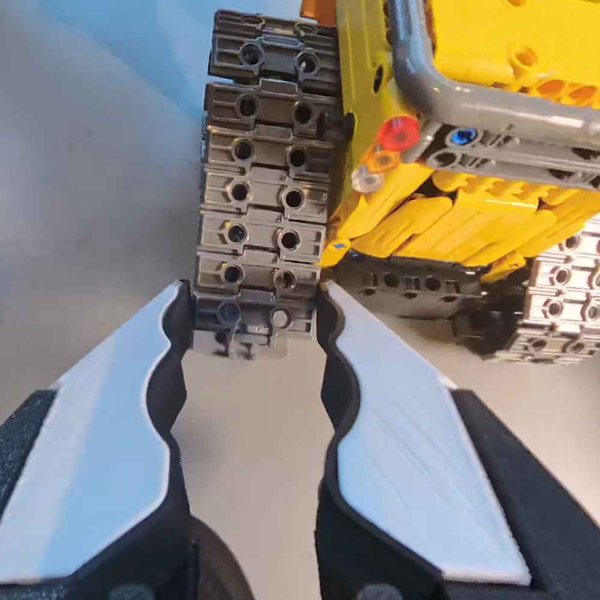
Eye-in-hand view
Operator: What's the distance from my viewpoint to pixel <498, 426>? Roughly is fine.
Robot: Approximately 9 centimeters
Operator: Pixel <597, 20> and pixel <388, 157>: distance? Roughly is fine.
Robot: Approximately 6 centimeters
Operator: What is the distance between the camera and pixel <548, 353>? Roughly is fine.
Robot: Approximately 20 centimeters
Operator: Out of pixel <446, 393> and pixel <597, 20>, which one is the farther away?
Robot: Pixel <597, 20>
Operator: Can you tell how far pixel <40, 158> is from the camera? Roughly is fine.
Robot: Approximately 19 centimeters
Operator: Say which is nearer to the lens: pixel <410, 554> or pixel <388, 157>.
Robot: Pixel <410, 554>
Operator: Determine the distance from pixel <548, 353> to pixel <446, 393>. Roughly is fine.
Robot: Approximately 13 centimeters
